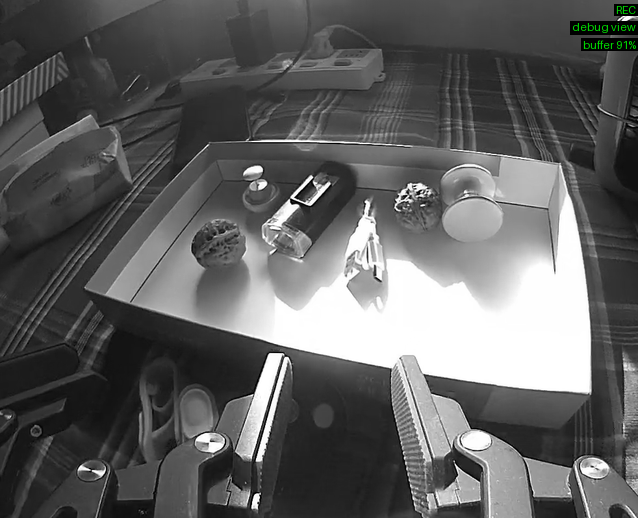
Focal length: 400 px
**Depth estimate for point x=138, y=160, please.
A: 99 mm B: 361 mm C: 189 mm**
B: 361 mm

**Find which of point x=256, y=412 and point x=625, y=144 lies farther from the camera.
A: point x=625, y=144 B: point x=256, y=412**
A: point x=625, y=144

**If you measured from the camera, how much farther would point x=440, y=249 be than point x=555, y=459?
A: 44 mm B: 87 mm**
B: 87 mm

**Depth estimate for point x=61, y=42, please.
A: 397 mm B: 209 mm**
A: 397 mm

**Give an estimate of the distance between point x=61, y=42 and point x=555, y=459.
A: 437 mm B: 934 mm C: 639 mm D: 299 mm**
C: 639 mm

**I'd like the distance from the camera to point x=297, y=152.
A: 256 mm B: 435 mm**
A: 256 mm

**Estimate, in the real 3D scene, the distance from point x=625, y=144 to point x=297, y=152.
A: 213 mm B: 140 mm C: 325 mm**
A: 213 mm

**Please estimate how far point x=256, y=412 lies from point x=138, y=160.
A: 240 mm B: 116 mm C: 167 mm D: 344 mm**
D: 344 mm

